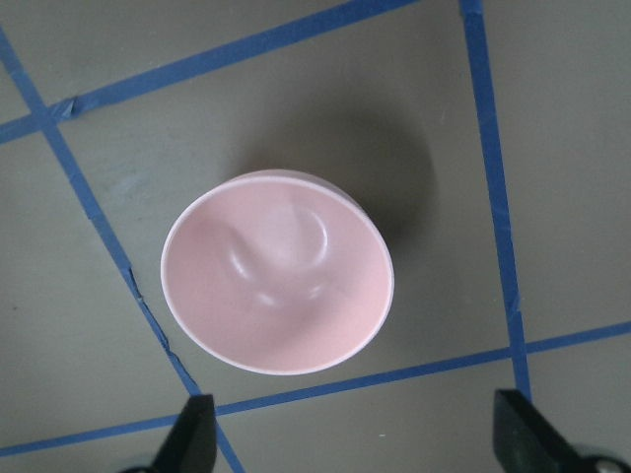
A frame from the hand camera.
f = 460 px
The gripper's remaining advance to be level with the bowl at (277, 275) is 13cm.
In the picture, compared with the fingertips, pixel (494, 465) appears lower.
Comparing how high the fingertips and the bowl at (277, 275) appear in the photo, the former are lower.
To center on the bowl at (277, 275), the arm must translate left.
